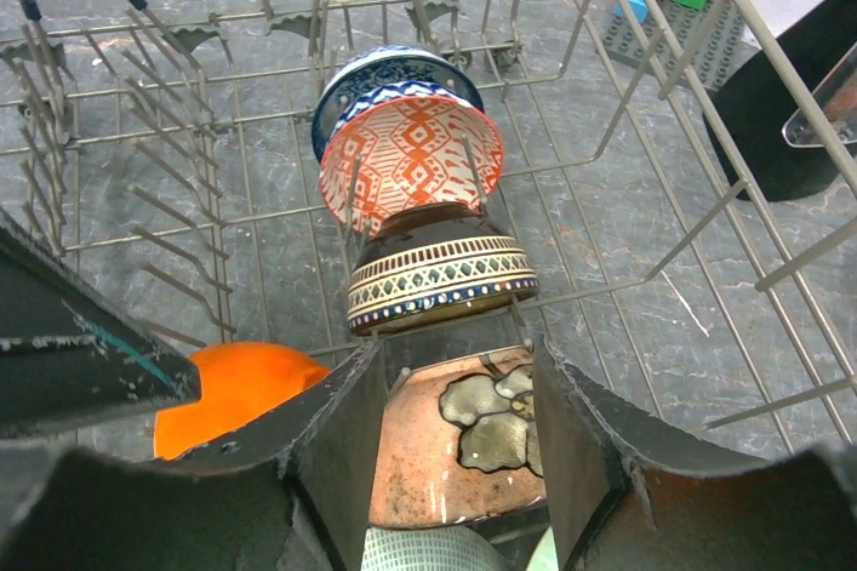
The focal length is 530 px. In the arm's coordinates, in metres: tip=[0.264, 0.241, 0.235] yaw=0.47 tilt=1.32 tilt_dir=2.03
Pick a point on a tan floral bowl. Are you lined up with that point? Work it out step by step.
Tan floral bowl: pixel (457, 475)
Spot straight below the gripper: (447, 412)
Gap right in the picture ~ 0.005 m
Gap up in the picture ~ -0.026 m
Picture right, in the arm's axes = (cos(yaw), sin(yaw)) = (cos(0.47), sin(0.47)) = (0.892, 0.453)
Picture up, in the arm's axes = (-sin(yaw), cos(yaw)) = (-0.453, 0.892)
Move = gap right * picture right + gap up * picture up = 0.005 * (0.892, 0.453) + (-0.026) * (-0.453, 0.892) = (0.016, -0.021) m
Goal = tip + move = (0.264, 0.241) + (0.016, -0.021) = (0.280, 0.220) m
Length of the move = sqrt(0.016**2 + (-0.021)**2) = 0.026 m
Lined up (within 0.02 m)? 0.026 >= 0.02, so no
